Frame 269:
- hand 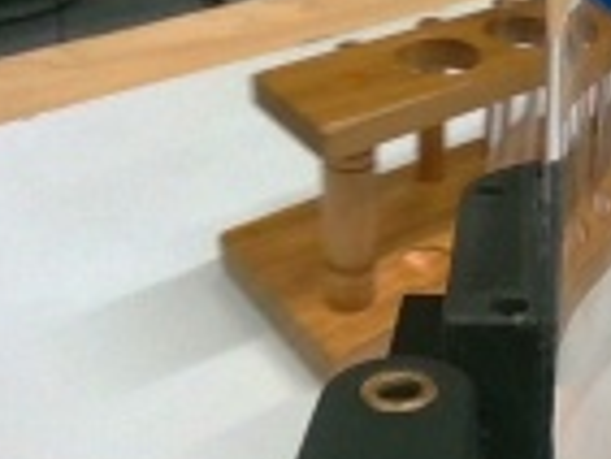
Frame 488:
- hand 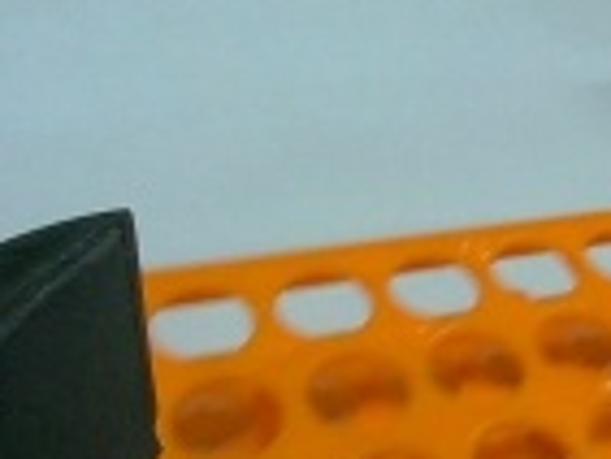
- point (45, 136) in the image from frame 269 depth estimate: 389 millimetres
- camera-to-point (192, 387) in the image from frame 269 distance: 277 millimetres
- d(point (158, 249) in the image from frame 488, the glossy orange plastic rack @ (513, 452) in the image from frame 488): 134 millimetres
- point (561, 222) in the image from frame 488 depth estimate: 204 millimetres
